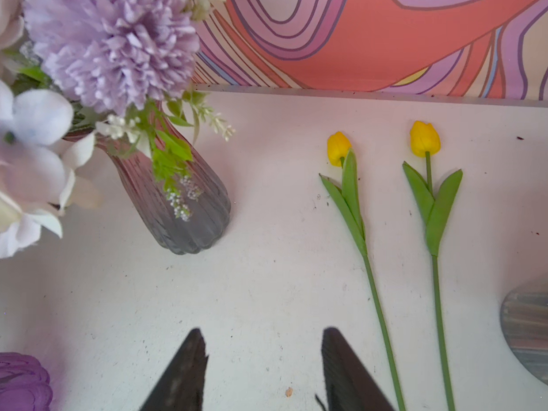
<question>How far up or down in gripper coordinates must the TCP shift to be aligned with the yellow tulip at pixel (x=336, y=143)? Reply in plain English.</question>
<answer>For the arm to point straight at the yellow tulip at pixel (x=336, y=143), its up/down shift in the tool frame is 5.8 centimetres down.</answer>
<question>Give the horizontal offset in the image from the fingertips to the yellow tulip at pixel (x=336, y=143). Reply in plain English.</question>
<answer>9.9 centimetres to the right or so.</answer>
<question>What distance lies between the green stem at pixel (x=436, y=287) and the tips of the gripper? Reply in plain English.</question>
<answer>Around 28.5 centimetres to the green stem at pixel (x=436, y=287).</answer>
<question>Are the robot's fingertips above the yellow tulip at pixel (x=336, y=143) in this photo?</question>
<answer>No.</answer>
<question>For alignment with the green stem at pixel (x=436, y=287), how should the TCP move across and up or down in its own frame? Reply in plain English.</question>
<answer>To center the green stem at pixel (x=436, y=287) on the tool axis, the gripper moves 18.0 centimetres to the right and 14.7 centimetres down.</answer>
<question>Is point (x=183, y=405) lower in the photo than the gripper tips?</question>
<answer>Yes.</answer>
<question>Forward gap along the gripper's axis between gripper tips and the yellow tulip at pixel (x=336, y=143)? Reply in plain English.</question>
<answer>That'd be 32.1 centimetres.</answer>
